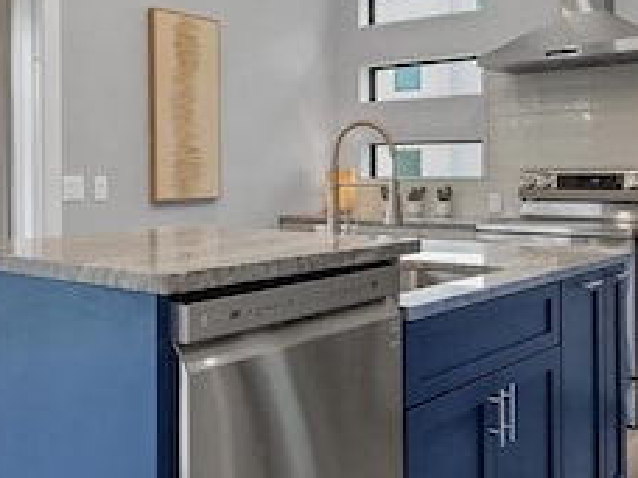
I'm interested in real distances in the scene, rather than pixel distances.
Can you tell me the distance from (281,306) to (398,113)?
159 inches

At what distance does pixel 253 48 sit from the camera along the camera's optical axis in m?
4.83

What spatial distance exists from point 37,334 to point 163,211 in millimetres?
2922

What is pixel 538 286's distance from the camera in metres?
2.25

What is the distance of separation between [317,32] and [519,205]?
1.73m

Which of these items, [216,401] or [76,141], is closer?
[216,401]

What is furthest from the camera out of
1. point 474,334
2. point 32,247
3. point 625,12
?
point 625,12

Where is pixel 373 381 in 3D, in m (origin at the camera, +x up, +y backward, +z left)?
(-0.27, -1.60, -0.10)

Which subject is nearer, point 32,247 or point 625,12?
point 32,247

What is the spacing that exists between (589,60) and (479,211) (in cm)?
115

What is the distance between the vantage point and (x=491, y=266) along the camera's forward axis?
2377mm

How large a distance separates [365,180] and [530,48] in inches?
58.6

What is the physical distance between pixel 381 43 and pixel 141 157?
201cm

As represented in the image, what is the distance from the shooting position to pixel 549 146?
4.72 meters

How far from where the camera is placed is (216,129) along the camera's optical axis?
14.8 feet

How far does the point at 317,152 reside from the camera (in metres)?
5.45

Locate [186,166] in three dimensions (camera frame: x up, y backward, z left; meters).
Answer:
(0.40, -4.32, 0.73)

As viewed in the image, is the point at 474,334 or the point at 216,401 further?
the point at 474,334

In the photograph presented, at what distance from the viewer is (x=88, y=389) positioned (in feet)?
4.19

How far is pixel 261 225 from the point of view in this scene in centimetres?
488

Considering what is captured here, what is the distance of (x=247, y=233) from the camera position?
1850mm

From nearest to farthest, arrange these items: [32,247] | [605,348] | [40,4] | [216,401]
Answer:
[216,401], [32,247], [605,348], [40,4]

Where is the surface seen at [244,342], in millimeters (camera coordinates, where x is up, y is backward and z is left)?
(-164, -1320, 125)
